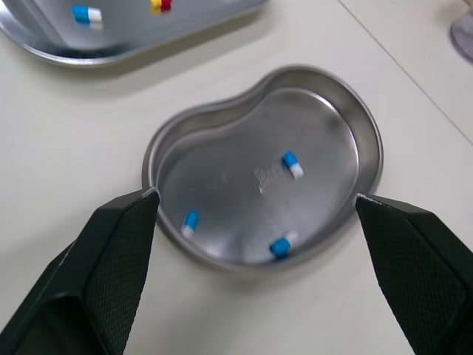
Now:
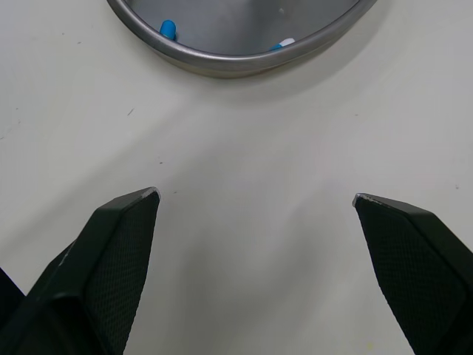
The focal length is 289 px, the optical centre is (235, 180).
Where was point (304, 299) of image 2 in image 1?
out of view
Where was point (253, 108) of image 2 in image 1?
[257, 299]
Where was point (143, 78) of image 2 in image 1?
[162, 264]
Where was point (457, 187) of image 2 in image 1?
out of view
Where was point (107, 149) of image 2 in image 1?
hidden
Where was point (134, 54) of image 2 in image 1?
[156, 240]
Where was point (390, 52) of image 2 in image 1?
hidden
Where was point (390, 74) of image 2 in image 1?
[370, 266]
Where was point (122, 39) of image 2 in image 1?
hidden
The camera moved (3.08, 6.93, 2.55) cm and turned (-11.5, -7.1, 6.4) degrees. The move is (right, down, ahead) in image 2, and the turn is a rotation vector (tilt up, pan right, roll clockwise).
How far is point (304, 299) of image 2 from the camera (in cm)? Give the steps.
In image 1: out of view, so can't triangulate
Depth by eye ≈ 13.0 cm
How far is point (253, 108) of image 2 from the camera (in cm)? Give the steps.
In image 1: (257, 299)
Lens distortion: small
Corrected for the turn = (257, 299) rotated by (11.5, 7.1, -6.4) degrees = (301, 232)
Disparity in y = 232 - 108 = 124 px
Pixels from centre = 232 - 180 = 52 px
Depth = (focal length * move down - pixels from centre * move ahead) / disparity = (289 * 6.93 - 52 * 2.55) / 124 = (2002.77 - 132.6) / 124 = 1870.17 / 124 = 15.1 cm
